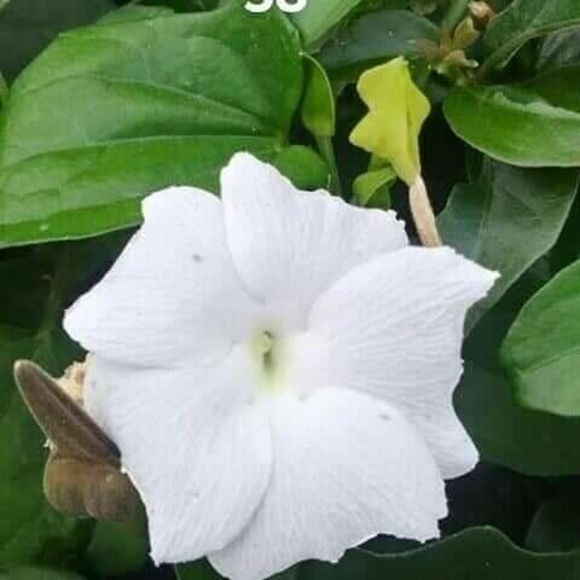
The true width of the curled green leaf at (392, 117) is 0.9 cm.
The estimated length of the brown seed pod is 2.2 cm.
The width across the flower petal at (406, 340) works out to 2.3 cm.
